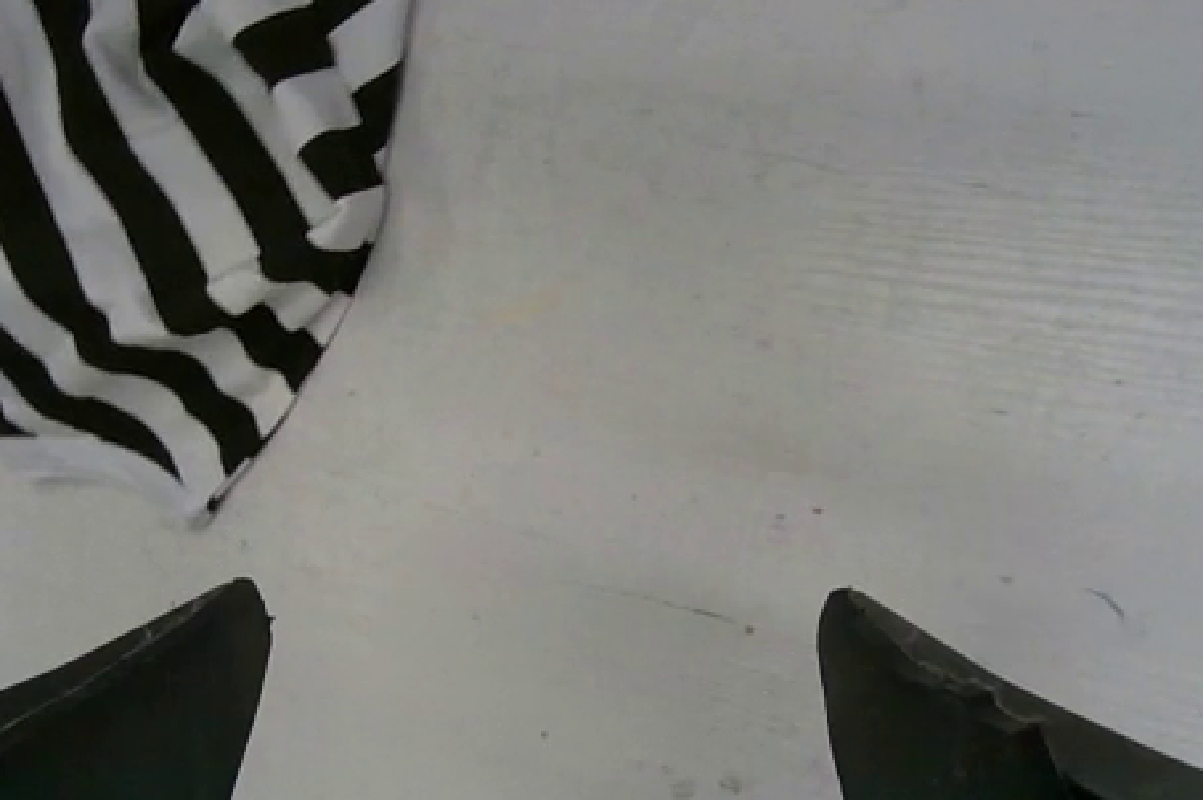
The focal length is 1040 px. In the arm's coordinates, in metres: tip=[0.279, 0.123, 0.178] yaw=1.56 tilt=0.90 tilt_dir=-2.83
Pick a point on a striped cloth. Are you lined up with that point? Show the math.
Striped cloth: at (115, 59)
Going straight down, the gripper lands at: (777, 530)
Offset right in the picture ≈ -0.224 m
Offset up in the picture ≈ 0.156 m
Picture right, in the arm's axes = (cos(yaw), sin(yaw)) = (cos(1.56), sin(1.56)) = (0.011, 1.000)
Picture up, in the arm's axes = (-sin(yaw), cos(yaw)) = (-1.000, 0.011)
Move = offset right × picture right + offset up × picture up = -0.224 × (0.011, 1.000) + 0.156 × (-1.000, 0.011) = (-0.158, -0.222) m
New position = tip + move = (0.279, 0.123) + (-0.158, -0.222) = (0.121, -0.099) m
Distance to move = √((-0.158)² + (-0.222)²) = 0.272 m
Lined up (within 0.02 m)? 0.272 ≥ 0.02, so no
